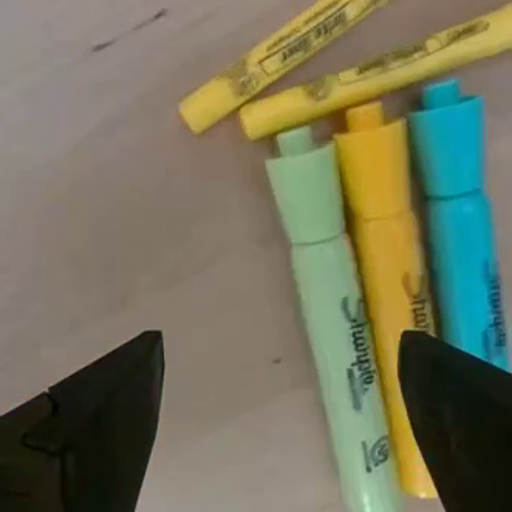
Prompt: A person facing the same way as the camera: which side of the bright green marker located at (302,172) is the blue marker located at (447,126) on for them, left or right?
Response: right

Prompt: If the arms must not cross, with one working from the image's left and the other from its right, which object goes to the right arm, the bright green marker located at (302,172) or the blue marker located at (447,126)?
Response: the blue marker

